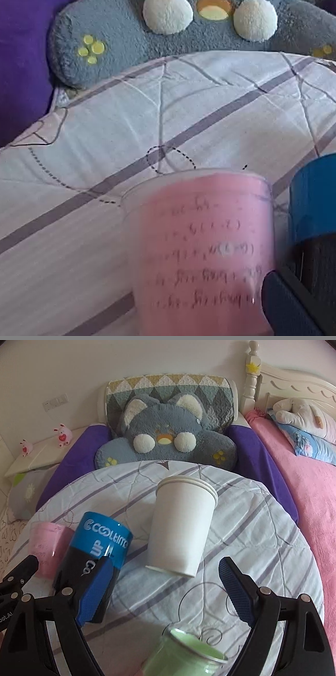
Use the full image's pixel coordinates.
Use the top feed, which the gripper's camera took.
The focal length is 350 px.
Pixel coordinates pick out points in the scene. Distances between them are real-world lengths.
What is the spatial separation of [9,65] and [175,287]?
1.528 ft

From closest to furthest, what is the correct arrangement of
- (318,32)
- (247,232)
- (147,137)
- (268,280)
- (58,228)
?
(268,280) < (247,232) < (58,228) < (147,137) < (318,32)

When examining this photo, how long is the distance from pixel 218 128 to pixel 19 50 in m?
0.408

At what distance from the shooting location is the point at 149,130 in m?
0.220

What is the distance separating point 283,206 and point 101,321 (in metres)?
0.119

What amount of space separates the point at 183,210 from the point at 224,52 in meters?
0.190

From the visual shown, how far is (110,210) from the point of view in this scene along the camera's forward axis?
0.188 meters

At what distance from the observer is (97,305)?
0.519 feet

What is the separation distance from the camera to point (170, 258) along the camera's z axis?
0.413ft

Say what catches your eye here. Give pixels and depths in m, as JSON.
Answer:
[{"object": "grey plush cushion", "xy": [201, 2], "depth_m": 0.637}, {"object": "pink translucent cup", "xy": [204, 261], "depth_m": 0.124}]

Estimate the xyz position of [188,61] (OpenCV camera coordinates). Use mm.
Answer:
(18, -82, 265)

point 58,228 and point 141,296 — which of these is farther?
point 58,228

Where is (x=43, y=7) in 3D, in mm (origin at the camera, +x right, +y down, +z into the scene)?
(-223, -301, 583)

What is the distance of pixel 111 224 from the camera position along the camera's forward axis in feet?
0.601

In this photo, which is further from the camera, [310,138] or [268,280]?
[310,138]

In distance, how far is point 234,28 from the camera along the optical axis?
0.662 metres

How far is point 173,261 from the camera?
125mm

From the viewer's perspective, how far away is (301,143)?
0.747 feet
